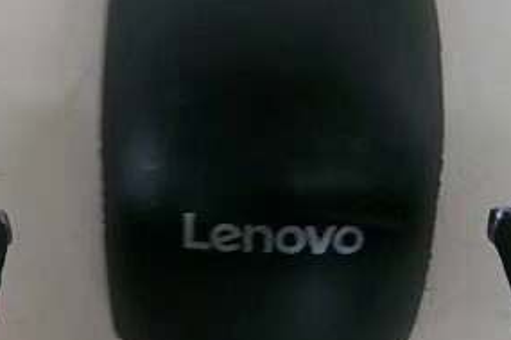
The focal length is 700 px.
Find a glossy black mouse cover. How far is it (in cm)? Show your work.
Pixel: (273, 70)
Edges: (103, 116), (441, 116)
Apparent size = 441 - 103 = 338 px
Real size ≈ 5.6 cm
Depth = focal length × real size / apparent size = 700 × 5.6 / 338 = 11.6 cm
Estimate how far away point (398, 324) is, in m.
0.111
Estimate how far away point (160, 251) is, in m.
0.107
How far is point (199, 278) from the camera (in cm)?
10.6
